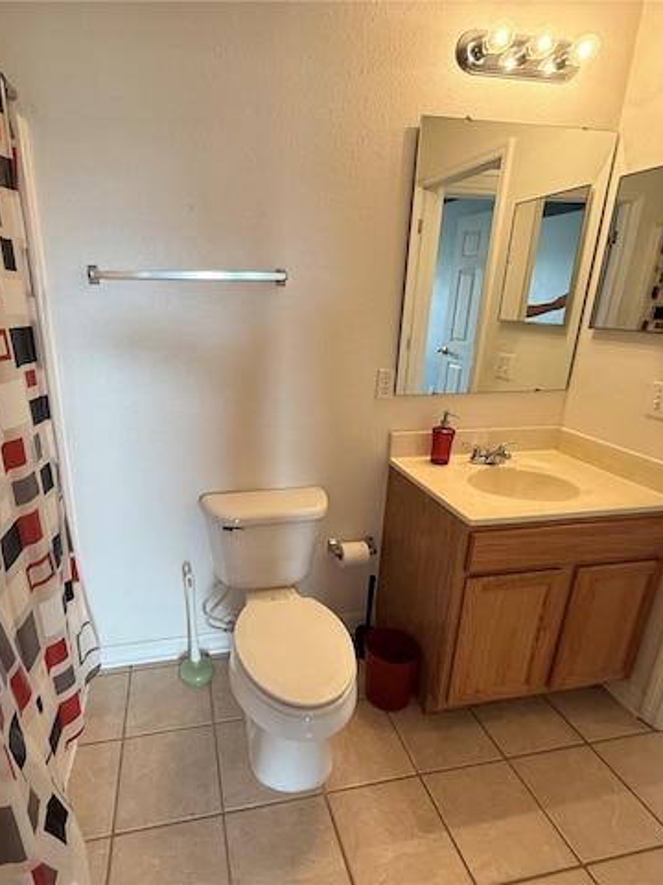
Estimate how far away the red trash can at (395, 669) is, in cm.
166.7
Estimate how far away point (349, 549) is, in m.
1.855
